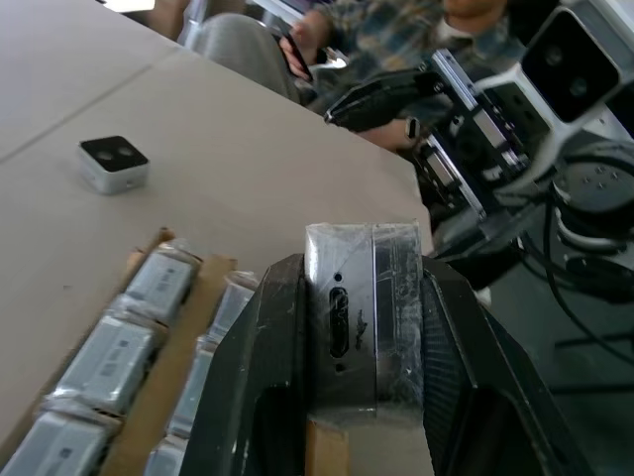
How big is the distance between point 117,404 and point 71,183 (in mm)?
204

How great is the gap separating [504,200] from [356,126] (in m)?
0.090

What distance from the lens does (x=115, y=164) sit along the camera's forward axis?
0.307 meters

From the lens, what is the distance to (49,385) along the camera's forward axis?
20.2cm

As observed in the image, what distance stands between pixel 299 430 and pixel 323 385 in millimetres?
12

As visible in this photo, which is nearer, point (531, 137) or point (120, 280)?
point (531, 137)

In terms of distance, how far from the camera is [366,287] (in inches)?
3.12

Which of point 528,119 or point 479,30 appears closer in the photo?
point 528,119

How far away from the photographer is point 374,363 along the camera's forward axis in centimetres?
7.5

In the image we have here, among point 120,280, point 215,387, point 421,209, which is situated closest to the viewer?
point 215,387

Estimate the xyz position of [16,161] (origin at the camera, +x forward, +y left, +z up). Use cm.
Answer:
(29.1, 22.7, 5.9)

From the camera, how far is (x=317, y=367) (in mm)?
75

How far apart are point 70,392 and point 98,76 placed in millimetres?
374

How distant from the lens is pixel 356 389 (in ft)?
0.242

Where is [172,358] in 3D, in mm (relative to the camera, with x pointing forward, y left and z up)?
(202, 75, -62)

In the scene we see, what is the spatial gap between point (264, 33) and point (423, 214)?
466mm

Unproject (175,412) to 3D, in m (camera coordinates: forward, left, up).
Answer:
(0.175, 0.064, -0.078)

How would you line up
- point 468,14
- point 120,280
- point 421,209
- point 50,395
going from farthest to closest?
point 468,14, point 421,209, point 120,280, point 50,395

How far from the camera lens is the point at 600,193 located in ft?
0.877

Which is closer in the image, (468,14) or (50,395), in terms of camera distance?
(50,395)

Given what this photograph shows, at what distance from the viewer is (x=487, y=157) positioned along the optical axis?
0.630ft

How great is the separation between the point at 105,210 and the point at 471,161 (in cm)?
26.0

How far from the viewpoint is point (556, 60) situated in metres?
0.166
